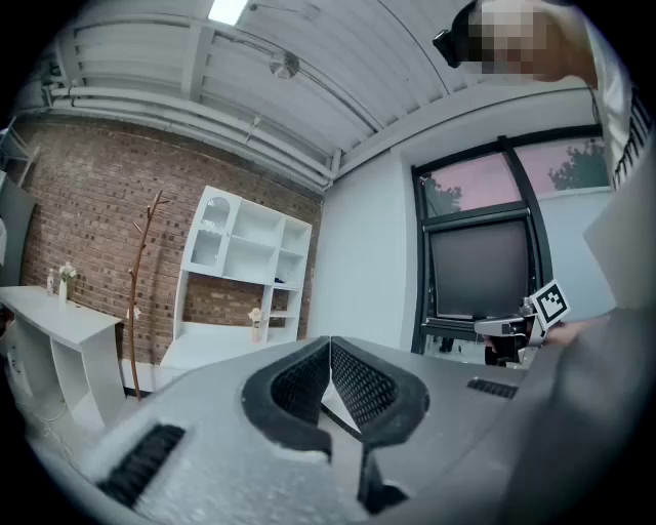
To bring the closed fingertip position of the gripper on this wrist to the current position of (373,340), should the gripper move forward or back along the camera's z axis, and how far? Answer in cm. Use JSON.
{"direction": "forward", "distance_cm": 99.0}

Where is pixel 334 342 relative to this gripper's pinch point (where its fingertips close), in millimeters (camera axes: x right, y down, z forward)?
(-3, 2, -11)

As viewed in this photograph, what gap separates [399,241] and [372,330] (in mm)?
715

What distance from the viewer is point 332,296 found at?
154.8cm

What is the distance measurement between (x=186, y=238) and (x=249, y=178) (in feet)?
2.848

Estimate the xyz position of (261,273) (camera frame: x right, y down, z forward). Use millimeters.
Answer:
(-628, 98, 1404)

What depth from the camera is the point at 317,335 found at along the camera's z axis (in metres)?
1.605

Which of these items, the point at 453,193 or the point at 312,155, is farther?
the point at 312,155

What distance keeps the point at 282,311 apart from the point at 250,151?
1680 millimetres

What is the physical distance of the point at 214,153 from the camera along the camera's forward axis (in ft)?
3.851

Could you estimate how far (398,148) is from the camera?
122.2 centimetres

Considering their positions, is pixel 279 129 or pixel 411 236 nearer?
pixel 411 236

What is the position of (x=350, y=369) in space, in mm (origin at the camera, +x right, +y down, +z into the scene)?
(13, 65, 83)

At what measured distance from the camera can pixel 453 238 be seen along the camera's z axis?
3.587ft

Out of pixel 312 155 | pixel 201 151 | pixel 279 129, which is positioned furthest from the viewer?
pixel 312 155

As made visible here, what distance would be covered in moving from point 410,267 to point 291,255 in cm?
108.0

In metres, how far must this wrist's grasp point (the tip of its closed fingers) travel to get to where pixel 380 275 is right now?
1.159

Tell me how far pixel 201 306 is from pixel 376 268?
1538 millimetres

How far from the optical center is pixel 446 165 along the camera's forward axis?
3.747 ft

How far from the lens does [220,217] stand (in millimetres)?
1010

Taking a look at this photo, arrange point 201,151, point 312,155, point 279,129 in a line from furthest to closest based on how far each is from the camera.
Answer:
point 312,155, point 279,129, point 201,151

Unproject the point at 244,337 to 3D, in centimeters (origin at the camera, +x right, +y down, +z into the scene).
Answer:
(-72.3, 65.0, 117.2)

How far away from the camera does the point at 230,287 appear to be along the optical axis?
1.274 metres

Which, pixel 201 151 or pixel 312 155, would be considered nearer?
pixel 201 151

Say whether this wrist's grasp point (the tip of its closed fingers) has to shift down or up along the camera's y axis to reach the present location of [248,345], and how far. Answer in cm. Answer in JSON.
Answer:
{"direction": "down", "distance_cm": 59.5}

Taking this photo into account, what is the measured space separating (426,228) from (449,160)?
77.2 cm

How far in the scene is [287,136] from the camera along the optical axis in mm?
1459
